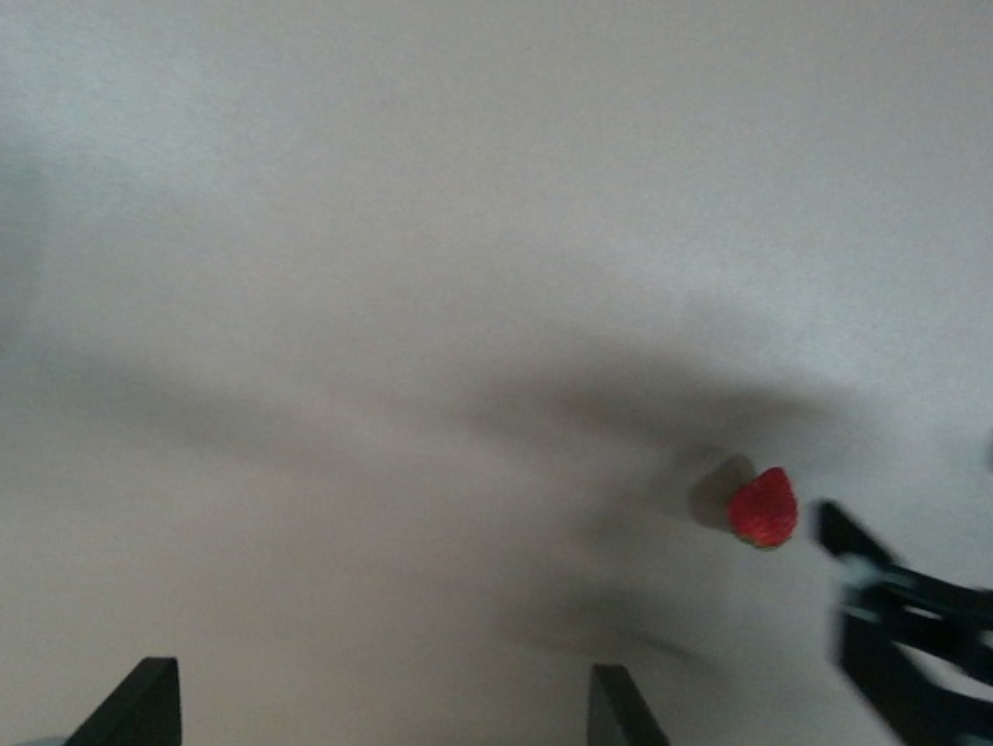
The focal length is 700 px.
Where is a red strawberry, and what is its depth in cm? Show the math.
Position in the image: (765, 507)
Edge pixels: (732, 527), (795, 496)
Apparent size = sqrt((795 - 732)^2 + (527 - 496)^2) = 70 px
Actual size: about 3.1 cm
Depth = focal length * actual size / apparent size = 700 * 3.1 / 70 = 31.0 cm
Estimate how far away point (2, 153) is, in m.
0.29
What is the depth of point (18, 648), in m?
0.35
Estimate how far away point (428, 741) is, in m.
0.37
